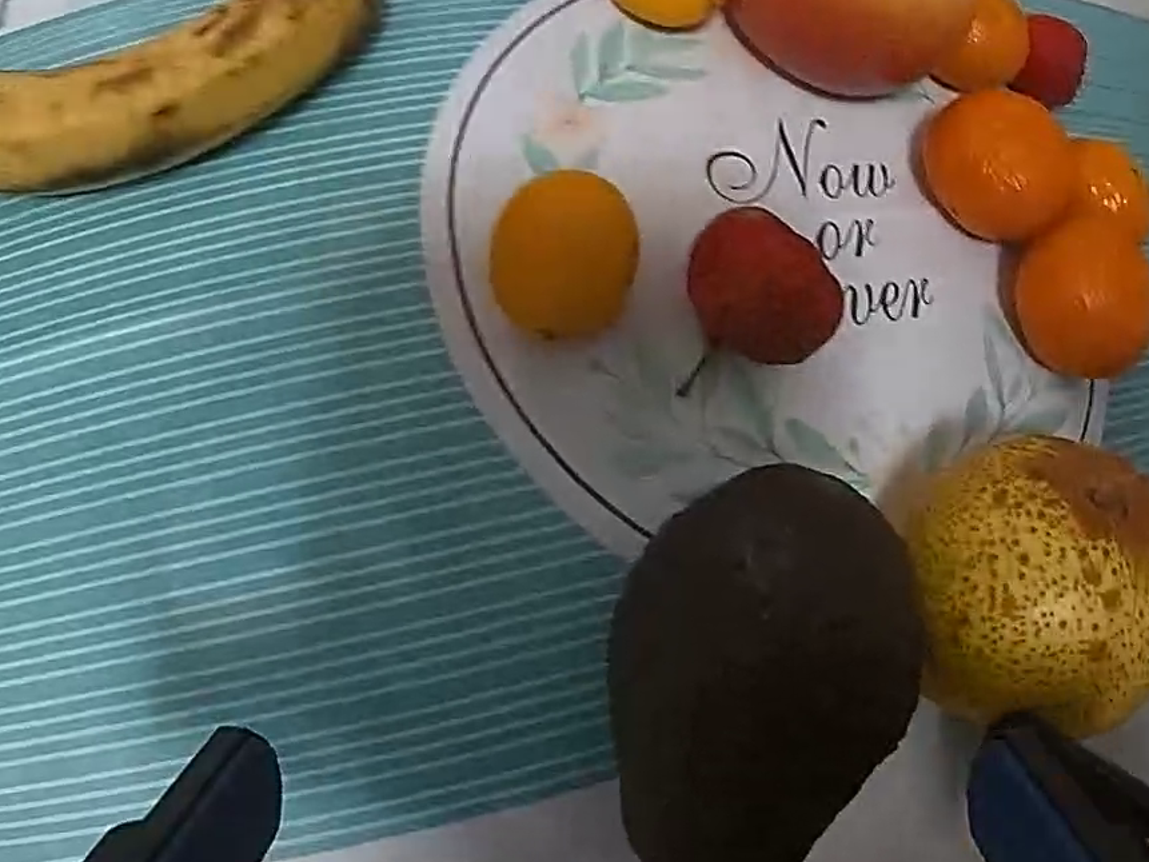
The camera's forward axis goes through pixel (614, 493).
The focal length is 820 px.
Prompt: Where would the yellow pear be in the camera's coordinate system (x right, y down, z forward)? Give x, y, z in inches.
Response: (3.2, 0.4, 5.4)

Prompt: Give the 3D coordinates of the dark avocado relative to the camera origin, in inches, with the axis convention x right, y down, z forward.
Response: (0.9, 0.9, 4.8)

